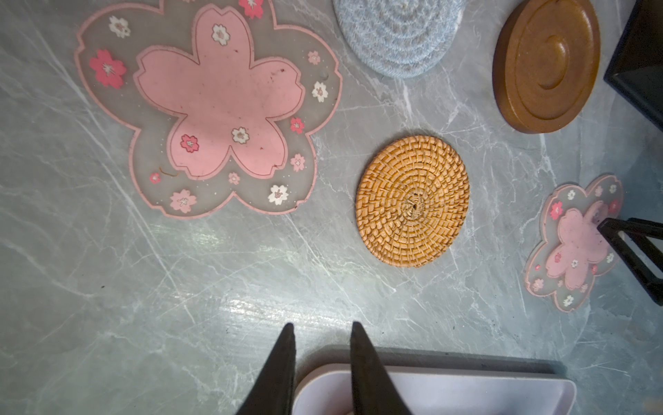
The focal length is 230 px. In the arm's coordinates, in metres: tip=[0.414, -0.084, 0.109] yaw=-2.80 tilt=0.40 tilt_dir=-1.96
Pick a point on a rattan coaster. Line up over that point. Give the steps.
Rattan coaster: pixel (413, 193)
Going straight down, the gripper lands at: (293, 251)
Error right in the image ~ 0.101 m
Error up in the image ~ 0.040 m
Image right, in the arm's axes = (cos(yaw), sin(yaw)) = (cos(-2.80), sin(-2.80)) = (-0.942, -0.335)
Image up, in the arm's axes = (-sin(yaw), cos(yaw)) = (0.335, -0.942)
Move = error right * image right + error up * image up = 0.101 * (-0.942, -0.335) + 0.040 * (0.335, -0.942) = (-0.082, -0.072) m
Goal = tip + move = (0.414, -0.084) + (-0.082, -0.072) = (0.332, -0.156) m
Length of the move = sqrt((-0.082)**2 + (-0.072)**2) = 0.109 m
Lined up already (within 0.02 m)? 0.109 >= 0.02, so no
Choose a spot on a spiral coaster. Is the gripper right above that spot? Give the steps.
Spiral coaster: pixel (399, 35)
Going straight down, the gripper lands at: (293, 251)
Error right in the image ~ 0.079 m
Error up in the image ~ 0.149 m
Image right, in the arm's axes = (cos(yaw), sin(yaw)) = (cos(-2.80), sin(-2.80)) = (-0.942, -0.335)
Image up, in the arm's axes = (-sin(yaw), cos(yaw)) = (0.335, -0.942)
Move = error right * image right + error up * image up = 0.079 * (-0.942, -0.335) + 0.149 * (0.335, -0.942) = (-0.025, -0.167) m
Goal = tip + move = (0.414, -0.084) + (-0.025, -0.167) = (0.389, -0.251) m
Length of the move = sqrt((-0.025)**2 + (-0.167)**2) = 0.169 m
Lined up (within 0.02 m)? 0.169 >= 0.02, so no
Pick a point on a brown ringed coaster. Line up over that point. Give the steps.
Brown ringed coaster: pixel (549, 42)
Going straight down, the gripper lands at: (293, 251)
Error right in the image ~ 0.224 m
Error up in the image ~ 0.158 m
Image right, in the arm's axes = (cos(yaw), sin(yaw)) = (cos(-2.80), sin(-2.80)) = (-0.942, -0.335)
Image up, in the arm's axes = (-sin(yaw), cos(yaw)) = (0.335, -0.942)
Move = error right * image right + error up * image up = 0.224 * (-0.942, -0.335) + 0.158 * (0.335, -0.942) = (-0.158, -0.224) m
Goal = tip + move = (0.414, -0.084) + (-0.158, -0.224) = (0.256, -0.308) m
Length of the move = sqrt((-0.158)**2 + (-0.224)**2) = 0.274 m
Lined up already (within 0.02 m)? 0.274 >= 0.02, so no
